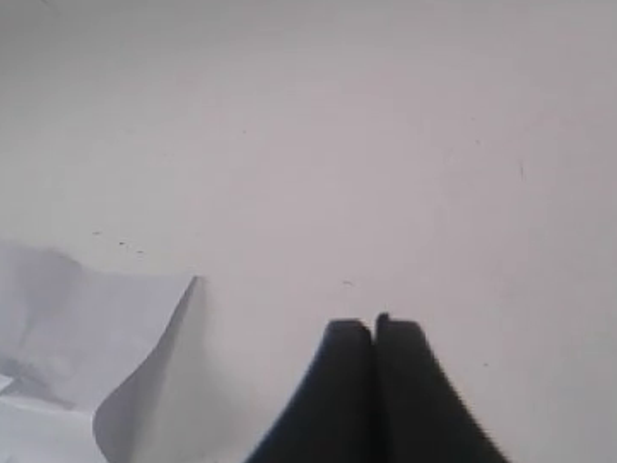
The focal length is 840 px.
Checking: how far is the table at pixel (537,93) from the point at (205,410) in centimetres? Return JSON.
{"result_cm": 27.4}

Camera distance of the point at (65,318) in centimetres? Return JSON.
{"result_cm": 42.1}

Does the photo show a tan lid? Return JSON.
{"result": false}

